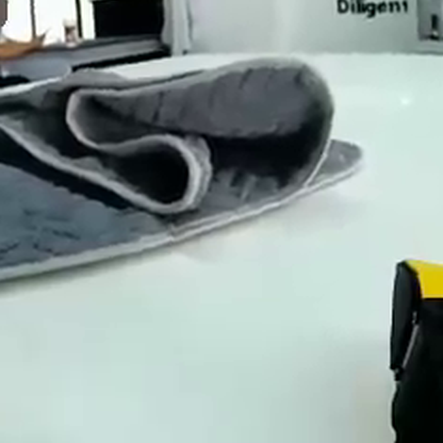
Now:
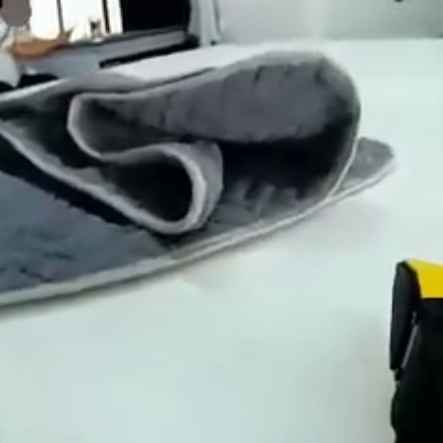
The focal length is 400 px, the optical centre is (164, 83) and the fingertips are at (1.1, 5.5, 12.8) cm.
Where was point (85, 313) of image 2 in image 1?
[88, 288]
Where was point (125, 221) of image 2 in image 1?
[124, 204]
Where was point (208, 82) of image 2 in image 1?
[199, 82]
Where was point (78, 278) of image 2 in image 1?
[84, 252]
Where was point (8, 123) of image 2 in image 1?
[4, 117]
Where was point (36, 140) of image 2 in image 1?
[34, 132]
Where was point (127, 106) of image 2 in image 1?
[123, 102]
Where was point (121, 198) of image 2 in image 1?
[120, 184]
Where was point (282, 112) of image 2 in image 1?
[265, 112]
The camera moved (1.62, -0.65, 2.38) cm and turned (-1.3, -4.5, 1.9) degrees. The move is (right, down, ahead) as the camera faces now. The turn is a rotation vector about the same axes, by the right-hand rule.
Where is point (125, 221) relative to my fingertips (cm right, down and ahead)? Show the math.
In image 1: (124, 204)
Lens distortion: small
With the camera's turn undone = (124, 204) rotated by (1.3, 4.5, -1.9) degrees = (160, 194)
Parallax in x = 160 - 125 = 35 px
Pixels from centre = 160 - 164 = -4 px
Depth = (focal length * move right - pixels from centre * move ahead) / parallax = (400 * 1.62 - (-4) * 2.38) / 35 = (648 - (-9.52)) / 35 = 657.52 / 35 = 18.8 cm
Right of the camera ≈ -1.9 cm
Down from the camera ≈ 6.8 cm
From the fingertips = (right, down, depth) - fingertips = (-1.9, 6.8, 18.8) - (1.1, 5.5, 12.8) = (-3.0, 1.3, 6.0) cm
Between the fingers? no
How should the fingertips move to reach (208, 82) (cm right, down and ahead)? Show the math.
In image 1: (199, 82)
Lens distortion: small
With the camera's turn undone = (199, 82) rotated by (1.3, 4.5, -1.9) degrees = (231, 71)
Parallax in x = 231 - 208 = 23 px
Pixels from centre = 231 - 164 = 67 px
Depth = (focal length * move right - pixels from centre * move ahead) / parallax = (400 * 1.62 - 67 * 2.38) / 23 = (648 - 159.46) / 23 = 488.54 / 23 = 21.2 cm
Right of the camera = (x - centre x) * depth / focal length = (208 - 164) * 21.2 / 400 = 2.3 cm
Down from the camera = (y - centre y) * depth / focal length = (82 - 83) * 21.2 / 400 = -0.1 cm
From the fingertips = (right, down, depth) - fingertips = (2.3, -0.1, 21.2) - (1.1, 5.5, 12.8) = (1.2, -5.6, 8.4) cm
Between the fingers? no
